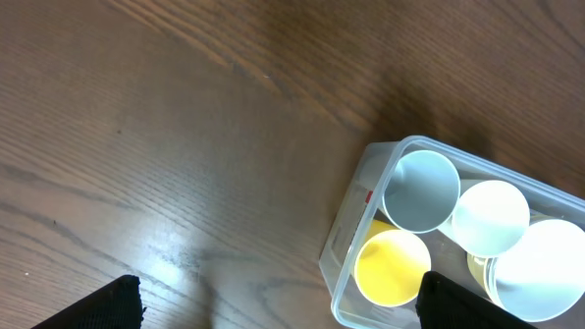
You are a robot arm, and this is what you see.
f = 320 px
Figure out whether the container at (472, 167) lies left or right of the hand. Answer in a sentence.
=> Relative to the gripper, the container at (472, 167) is on the right.
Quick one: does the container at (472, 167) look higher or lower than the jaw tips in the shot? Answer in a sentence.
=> In the shot, the container at (472, 167) appears higher than the jaw tips.
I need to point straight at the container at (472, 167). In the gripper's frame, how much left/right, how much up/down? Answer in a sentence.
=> In the tool frame, pointing the fingers straight at the container at (472, 167) calls for a shift of 18.5 centimetres to the right and 4.9 centimetres down.
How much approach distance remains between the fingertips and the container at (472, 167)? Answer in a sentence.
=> The forward offset of the container at (472, 167) from the gripper's fingertips along the approach axis is 19.8 centimetres.
